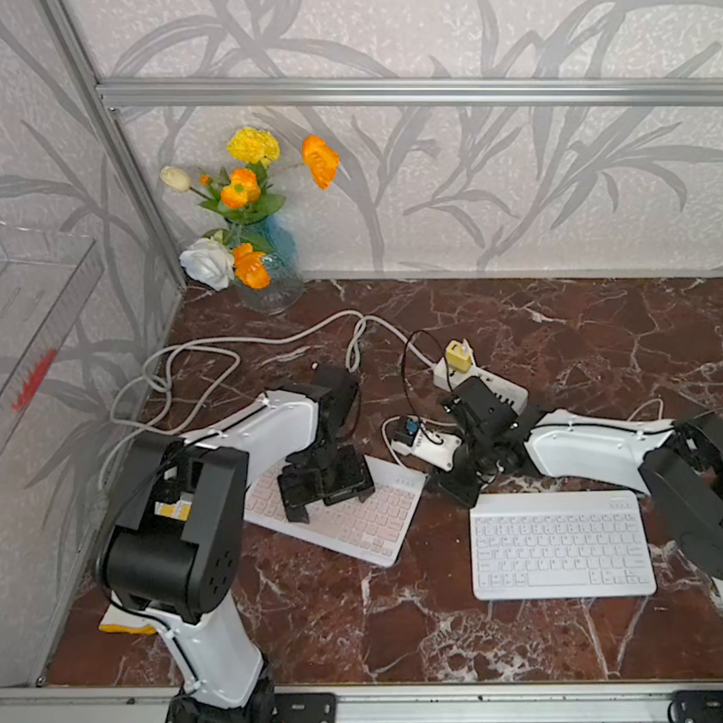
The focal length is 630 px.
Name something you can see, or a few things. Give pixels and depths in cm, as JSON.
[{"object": "flower bouquet in vase", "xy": [251, 252], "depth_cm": 90.4}, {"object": "power strip white cord", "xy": [339, 313], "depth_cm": 116.3}]
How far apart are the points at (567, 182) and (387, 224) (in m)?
0.338
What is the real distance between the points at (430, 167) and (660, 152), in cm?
39.0
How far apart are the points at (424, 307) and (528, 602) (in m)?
0.553
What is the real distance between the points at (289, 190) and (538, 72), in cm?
46.9
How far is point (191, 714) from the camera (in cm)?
65.9
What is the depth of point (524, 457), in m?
0.718
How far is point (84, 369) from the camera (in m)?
0.971
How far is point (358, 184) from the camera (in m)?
1.115
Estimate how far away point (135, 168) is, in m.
1.052
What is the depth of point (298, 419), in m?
0.661
